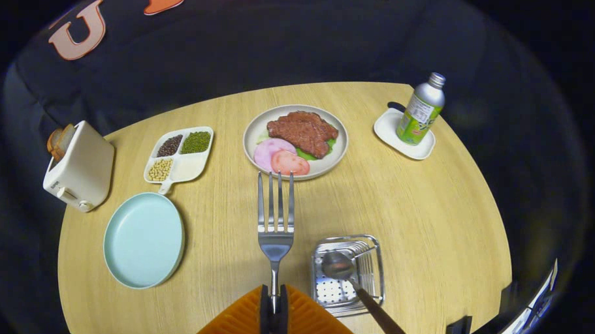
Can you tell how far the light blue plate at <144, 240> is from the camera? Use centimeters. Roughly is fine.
30

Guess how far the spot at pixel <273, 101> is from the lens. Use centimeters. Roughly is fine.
55

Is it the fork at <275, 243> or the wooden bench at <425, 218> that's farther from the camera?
wooden bench

